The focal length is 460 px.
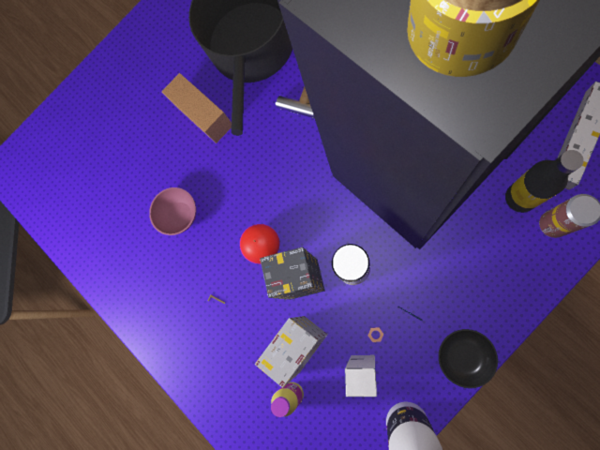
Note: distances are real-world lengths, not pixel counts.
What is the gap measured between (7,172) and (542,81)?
1.121 metres

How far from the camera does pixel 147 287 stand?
969mm

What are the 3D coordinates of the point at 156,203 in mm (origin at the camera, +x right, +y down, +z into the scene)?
(-301, -44, 966)

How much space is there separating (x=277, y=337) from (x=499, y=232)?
0.469 m

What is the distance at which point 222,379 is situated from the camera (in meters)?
0.912

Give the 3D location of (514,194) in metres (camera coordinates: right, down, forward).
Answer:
(0.386, -0.055, 0.833)

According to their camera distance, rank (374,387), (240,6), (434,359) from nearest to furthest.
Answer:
(374,387)
(434,359)
(240,6)

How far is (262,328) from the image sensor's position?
917 millimetres

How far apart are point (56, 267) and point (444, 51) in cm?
192.5

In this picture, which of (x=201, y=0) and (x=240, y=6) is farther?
(x=240, y=6)

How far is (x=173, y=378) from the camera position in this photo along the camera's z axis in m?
0.927

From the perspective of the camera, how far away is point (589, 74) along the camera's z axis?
0.903 m

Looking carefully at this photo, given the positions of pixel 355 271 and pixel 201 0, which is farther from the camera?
pixel 201 0

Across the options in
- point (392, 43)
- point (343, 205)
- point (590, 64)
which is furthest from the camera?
point (343, 205)

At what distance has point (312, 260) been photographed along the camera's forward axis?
2.710 feet

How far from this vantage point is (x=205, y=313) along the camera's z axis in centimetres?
94.0

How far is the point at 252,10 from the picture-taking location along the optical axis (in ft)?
3.409

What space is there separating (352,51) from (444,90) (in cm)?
8.3

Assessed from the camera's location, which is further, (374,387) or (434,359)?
(434,359)

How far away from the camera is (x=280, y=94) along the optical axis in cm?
99.8

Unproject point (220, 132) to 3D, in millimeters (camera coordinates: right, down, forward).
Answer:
(-168, -196, 981)

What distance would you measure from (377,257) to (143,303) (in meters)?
0.491

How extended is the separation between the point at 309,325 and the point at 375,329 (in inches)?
5.21
